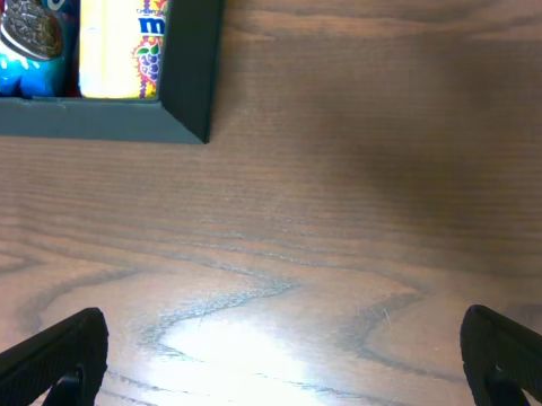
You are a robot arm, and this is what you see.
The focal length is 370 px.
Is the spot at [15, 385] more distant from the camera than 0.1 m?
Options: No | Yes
No
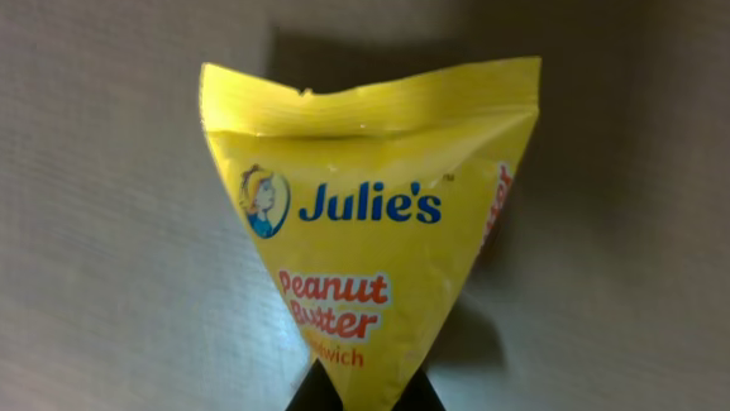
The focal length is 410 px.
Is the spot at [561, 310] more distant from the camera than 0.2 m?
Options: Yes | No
No
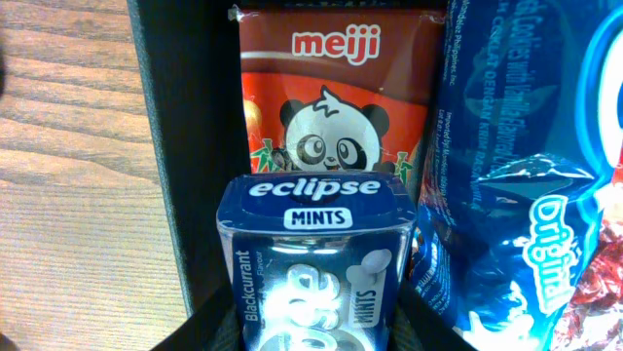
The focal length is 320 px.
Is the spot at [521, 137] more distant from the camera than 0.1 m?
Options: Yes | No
No
